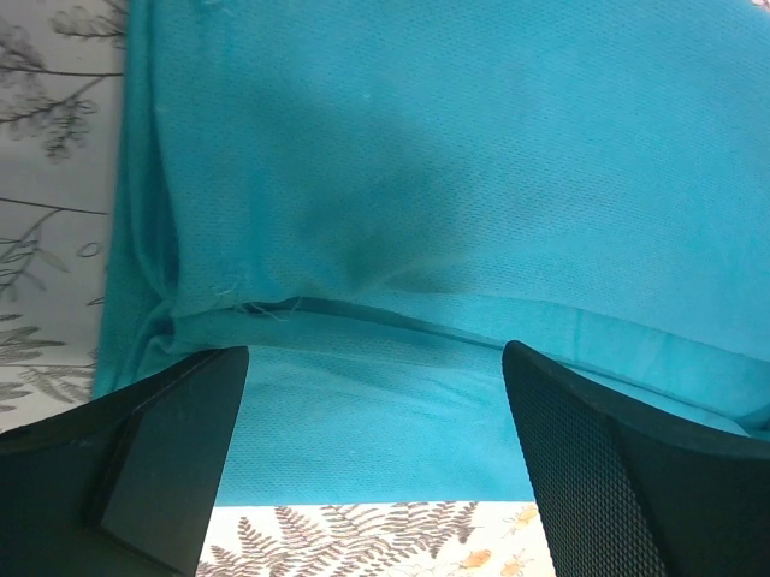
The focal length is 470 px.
the teal cloth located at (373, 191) depth along approach from the fingertips = 3.7 centimetres
